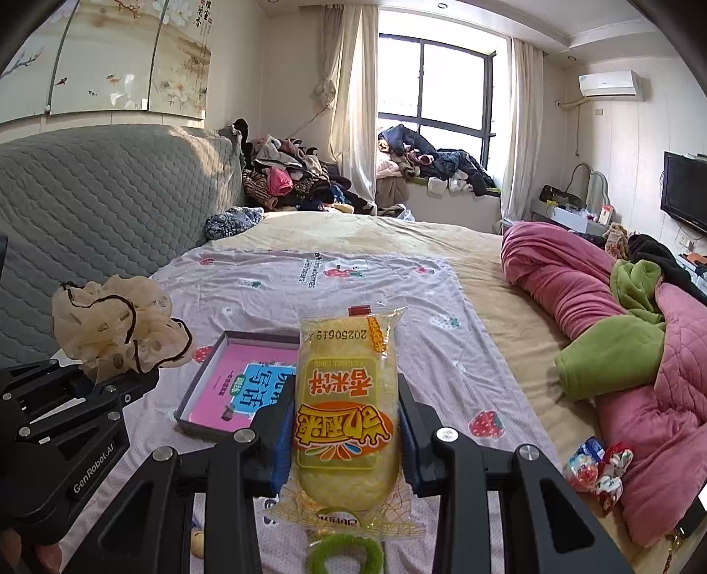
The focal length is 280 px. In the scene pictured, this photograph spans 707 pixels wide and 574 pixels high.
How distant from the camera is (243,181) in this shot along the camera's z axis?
5.492 ft

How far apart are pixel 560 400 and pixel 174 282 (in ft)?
3.351

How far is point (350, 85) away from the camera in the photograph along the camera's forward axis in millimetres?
2078

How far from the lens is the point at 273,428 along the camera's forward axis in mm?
77

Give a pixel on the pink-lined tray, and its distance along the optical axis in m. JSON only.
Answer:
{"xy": [212, 401], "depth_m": 0.387}

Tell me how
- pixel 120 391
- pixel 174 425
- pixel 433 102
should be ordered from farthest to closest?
pixel 433 102
pixel 174 425
pixel 120 391

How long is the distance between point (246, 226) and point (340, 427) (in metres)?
1.376

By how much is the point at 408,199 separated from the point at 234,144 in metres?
1.771

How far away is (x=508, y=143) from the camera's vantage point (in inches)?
88.71

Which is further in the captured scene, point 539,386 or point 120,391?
point 539,386

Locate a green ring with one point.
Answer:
(345, 558)

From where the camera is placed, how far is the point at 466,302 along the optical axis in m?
0.723

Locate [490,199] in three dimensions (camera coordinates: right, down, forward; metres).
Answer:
(1.453, -0.952, 2.633)

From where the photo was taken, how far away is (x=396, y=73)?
2.633m

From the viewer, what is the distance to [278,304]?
658 millimetres

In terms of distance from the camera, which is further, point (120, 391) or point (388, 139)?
point (388, 139)

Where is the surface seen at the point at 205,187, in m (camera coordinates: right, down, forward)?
(-0.731, -0.511, 1.200)

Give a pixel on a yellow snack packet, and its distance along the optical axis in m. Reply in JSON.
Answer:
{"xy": [347, 401], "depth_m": 0.091}

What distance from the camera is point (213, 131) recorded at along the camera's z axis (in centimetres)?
143.1

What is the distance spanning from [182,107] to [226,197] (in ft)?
2.162
